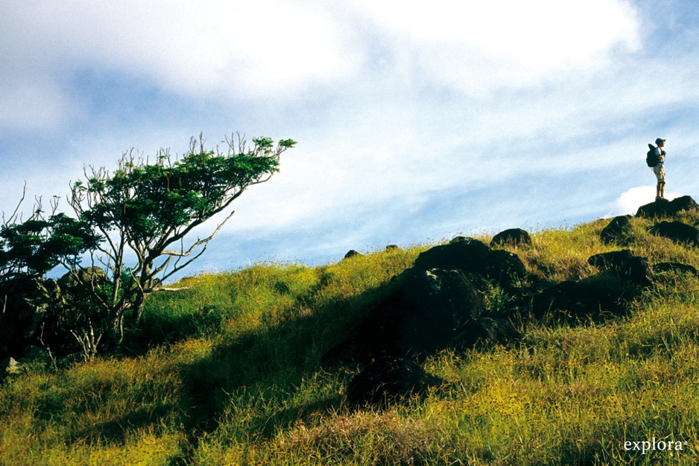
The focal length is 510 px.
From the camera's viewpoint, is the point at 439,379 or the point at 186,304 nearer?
the point at 439,379

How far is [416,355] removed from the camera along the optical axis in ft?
35.2

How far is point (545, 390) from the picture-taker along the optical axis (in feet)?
24.7

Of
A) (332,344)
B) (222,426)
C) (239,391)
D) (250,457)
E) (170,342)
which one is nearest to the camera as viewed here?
(250,457)

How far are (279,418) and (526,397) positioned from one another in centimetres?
391

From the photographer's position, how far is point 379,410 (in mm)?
7410

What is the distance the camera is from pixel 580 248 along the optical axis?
53.1 ft

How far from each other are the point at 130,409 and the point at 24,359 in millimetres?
6222

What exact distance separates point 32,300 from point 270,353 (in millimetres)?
8443

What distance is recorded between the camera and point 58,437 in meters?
8.84

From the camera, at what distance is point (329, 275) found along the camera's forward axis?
54.2ft

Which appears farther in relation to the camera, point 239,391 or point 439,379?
point 239,391

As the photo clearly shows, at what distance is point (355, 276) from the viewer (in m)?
15.4

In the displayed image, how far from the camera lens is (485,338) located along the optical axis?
10070 millimetres

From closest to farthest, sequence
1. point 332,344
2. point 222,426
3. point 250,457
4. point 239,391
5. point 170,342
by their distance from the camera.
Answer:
point 250,457
point 222,426
point 239,391
point 332,344
point 170,342

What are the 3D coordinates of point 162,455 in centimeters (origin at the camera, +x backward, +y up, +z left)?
(-764, -332, 280)

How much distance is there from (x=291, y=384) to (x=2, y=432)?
512 centimetres

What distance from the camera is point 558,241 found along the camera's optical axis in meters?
17.4

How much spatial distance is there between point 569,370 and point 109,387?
9269mm

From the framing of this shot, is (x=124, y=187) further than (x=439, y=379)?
Yes

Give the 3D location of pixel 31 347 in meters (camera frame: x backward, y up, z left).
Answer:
(-14.41, -3.23, 8.94)

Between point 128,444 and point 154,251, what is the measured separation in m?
8.49

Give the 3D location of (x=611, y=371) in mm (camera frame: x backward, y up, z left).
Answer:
(-7883, -2132, -4029)
